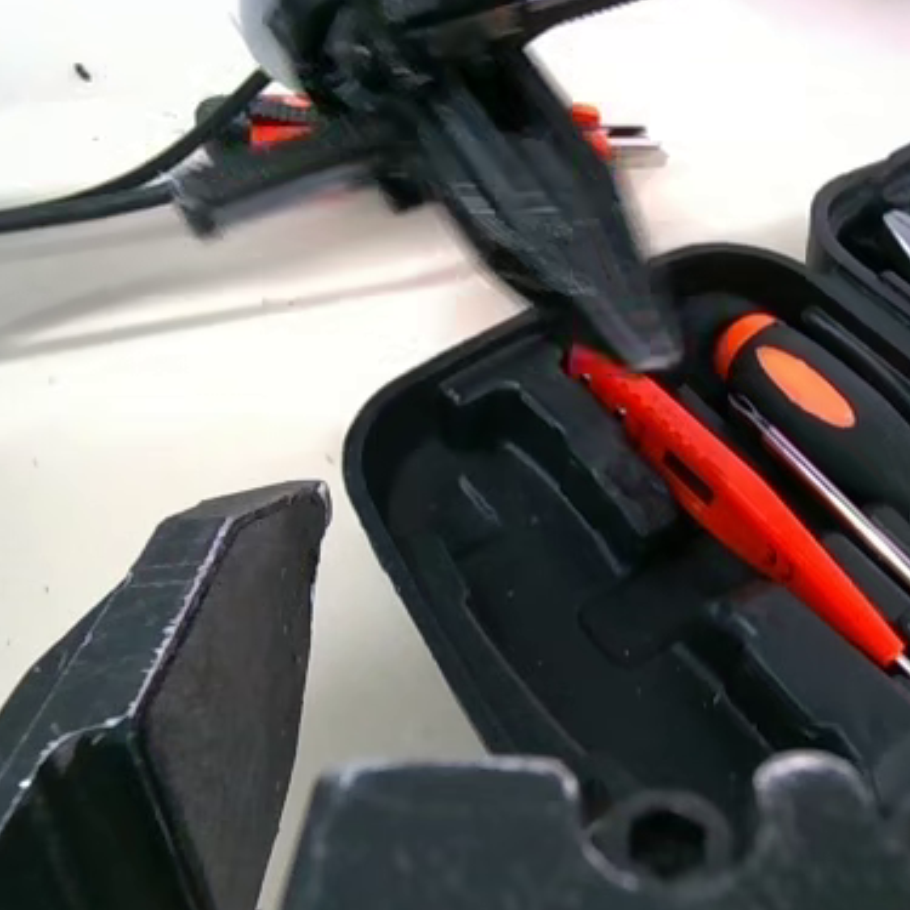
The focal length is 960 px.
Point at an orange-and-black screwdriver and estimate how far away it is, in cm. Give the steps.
Position in the image: (709, 479)
Endpoints: (748, 565), (794, 514)
Apparent size = √((794 - 748)² + (565 - 514)²) = 69 px
Physical size ≈ 1.5 cm
Depth = focal length · physical size / apparent size = 960 · 1.5 / 69 = 20.9 cm
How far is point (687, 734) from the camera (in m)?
0.20
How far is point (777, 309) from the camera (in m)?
0.26
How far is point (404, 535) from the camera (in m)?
0.22
